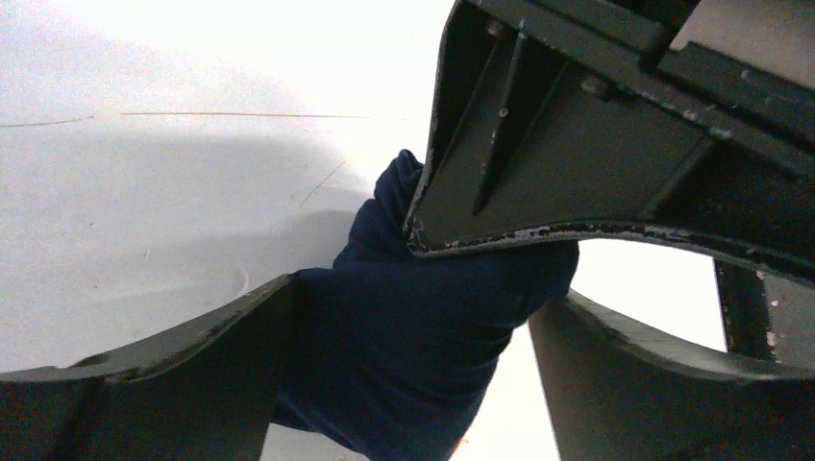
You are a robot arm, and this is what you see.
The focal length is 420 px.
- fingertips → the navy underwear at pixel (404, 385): 4 cm
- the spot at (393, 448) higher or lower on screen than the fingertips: lower
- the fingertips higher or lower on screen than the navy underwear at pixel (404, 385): higher
